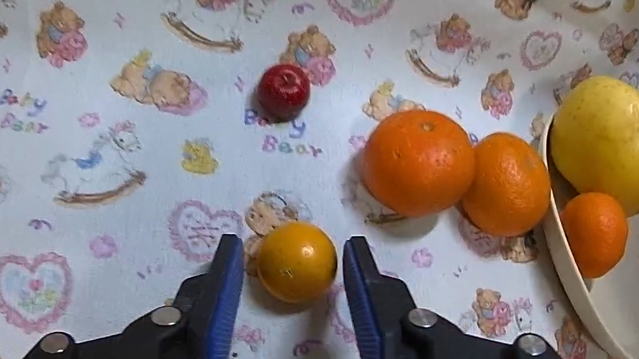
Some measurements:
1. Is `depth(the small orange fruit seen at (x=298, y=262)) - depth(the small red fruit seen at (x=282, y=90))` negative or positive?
negative
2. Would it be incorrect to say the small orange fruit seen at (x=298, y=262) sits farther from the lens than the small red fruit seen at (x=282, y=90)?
yes
